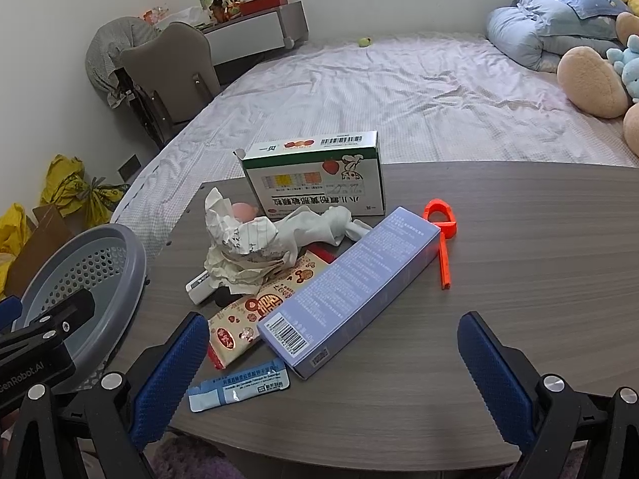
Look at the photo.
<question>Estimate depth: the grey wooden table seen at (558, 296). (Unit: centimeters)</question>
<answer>19.9</answer>
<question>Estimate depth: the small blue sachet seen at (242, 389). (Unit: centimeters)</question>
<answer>19.9</answer>
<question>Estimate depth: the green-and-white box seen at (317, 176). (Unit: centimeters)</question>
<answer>27.8</answer>
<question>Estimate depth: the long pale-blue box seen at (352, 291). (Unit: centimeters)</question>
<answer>21.0</answer>
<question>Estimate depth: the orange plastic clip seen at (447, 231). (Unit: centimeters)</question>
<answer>26.3</answer>
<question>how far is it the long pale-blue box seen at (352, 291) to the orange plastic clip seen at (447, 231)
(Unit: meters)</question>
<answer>0.111</answer>
